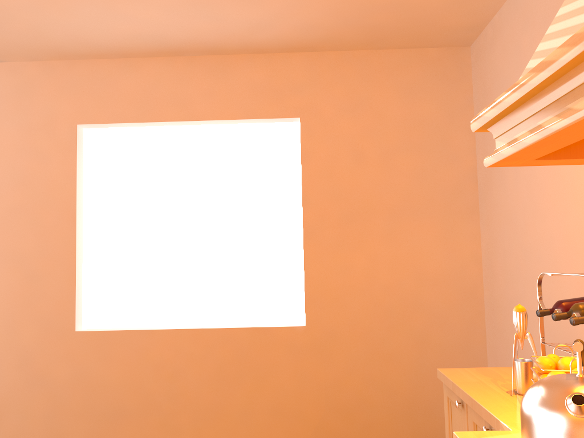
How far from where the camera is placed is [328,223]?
10.8 ft

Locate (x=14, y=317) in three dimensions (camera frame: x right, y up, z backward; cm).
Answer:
(-180, -64, -328)

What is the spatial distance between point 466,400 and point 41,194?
2.88 metres

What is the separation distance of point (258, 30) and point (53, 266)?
1992mm

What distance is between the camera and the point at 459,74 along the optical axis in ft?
10.9

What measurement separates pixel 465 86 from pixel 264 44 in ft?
4.40

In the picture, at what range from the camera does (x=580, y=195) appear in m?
2.08

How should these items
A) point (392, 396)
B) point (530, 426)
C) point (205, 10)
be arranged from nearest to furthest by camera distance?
1. point (530, 426)
2. point (205, 10)
3. point (392, 396)

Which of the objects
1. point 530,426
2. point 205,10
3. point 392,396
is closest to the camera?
point 530,426

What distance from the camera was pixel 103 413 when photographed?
10.6 feet

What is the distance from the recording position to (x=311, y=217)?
10.8ft

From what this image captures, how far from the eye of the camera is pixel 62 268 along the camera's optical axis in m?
3.30

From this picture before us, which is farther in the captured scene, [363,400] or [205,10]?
[363,400]

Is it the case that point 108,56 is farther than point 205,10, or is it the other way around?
point 108,56

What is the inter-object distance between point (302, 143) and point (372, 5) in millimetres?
947

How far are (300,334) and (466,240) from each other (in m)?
1.22

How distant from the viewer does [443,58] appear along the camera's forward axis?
11.0 feet

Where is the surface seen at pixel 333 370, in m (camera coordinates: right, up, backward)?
(0.26, -0.96, -3.21)

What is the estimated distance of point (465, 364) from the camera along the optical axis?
3.19 m

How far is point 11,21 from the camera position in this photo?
9.33 ft

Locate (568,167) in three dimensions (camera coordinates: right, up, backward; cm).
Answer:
(118, 22, -216)

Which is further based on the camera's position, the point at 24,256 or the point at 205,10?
the point at 24,256

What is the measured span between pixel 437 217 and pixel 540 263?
0.90 metres
